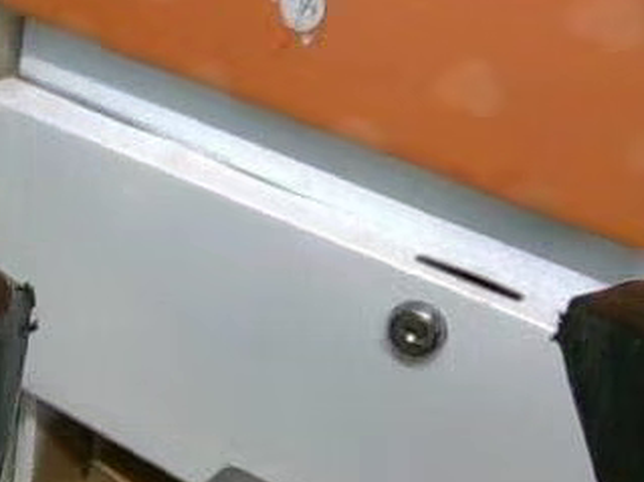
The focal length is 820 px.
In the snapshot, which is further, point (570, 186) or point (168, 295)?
point (168, 295)

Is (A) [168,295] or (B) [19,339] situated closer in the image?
(B) [19,339]

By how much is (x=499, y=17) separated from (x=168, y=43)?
13.5 cm

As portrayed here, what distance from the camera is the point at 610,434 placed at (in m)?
0.094

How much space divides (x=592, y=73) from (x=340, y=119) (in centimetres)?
9.2

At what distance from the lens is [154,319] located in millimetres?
374

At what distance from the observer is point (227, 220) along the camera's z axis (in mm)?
339

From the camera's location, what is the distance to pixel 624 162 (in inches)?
11.01

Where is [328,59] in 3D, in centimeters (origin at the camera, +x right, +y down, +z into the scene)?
(0.2, -6.9, 31.5)

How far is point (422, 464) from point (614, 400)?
0.257 metres

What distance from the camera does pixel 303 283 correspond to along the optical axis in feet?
1.094

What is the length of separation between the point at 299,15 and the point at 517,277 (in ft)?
0.415

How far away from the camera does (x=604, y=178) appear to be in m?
0.284

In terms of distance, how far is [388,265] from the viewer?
31.4 centimetres

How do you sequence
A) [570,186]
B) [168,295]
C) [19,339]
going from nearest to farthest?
[19,339] → [570,186] → [168,295]

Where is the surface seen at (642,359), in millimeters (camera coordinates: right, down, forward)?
(32, 12, 87)

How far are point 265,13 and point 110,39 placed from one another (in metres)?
0.075

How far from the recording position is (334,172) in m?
0.337

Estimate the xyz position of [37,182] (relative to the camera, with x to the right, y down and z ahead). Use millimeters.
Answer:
(-132, -27, 371)

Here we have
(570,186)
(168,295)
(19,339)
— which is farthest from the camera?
(168,295)

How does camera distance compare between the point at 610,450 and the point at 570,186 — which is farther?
the point at 570,186

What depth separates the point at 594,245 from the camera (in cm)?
30.0

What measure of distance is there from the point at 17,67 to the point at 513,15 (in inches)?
9.02
